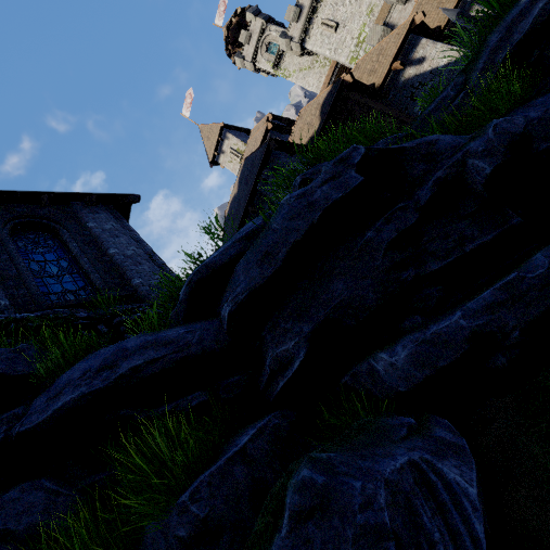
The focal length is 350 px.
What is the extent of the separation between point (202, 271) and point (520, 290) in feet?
13.1

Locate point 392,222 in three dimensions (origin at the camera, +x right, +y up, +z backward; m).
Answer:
(1.44, 0.63, -4.52)

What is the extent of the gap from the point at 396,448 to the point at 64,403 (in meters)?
3.82

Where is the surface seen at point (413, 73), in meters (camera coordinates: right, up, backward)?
(6.18, 9.01, -16.97)

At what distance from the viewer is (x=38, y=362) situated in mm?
4522

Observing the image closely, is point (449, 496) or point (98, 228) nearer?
point (449, 496)

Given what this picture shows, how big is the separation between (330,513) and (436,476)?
0.82m

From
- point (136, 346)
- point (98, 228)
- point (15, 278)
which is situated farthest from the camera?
point (98, 228)

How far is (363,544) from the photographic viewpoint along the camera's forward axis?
194cm

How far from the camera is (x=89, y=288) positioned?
877 centimetres

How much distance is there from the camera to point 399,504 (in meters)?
2.11

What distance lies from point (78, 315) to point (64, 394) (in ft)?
10.8

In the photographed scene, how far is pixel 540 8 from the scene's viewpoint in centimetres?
641

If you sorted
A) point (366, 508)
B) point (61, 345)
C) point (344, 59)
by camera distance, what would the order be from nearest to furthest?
point (366, 508) < point (61, 345) < point (344, 59)

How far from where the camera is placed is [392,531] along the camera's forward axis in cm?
194

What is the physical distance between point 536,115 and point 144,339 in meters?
6.46

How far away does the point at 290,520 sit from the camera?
7.32 feet

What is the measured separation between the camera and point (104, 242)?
10044 mm

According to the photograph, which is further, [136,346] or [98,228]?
[98,228]

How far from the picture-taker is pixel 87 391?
4104 mm

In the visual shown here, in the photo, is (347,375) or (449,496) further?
(347,375)

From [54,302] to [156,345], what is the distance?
14.9 ft

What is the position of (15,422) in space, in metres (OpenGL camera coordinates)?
(-3.26, -1.86, -4.00)
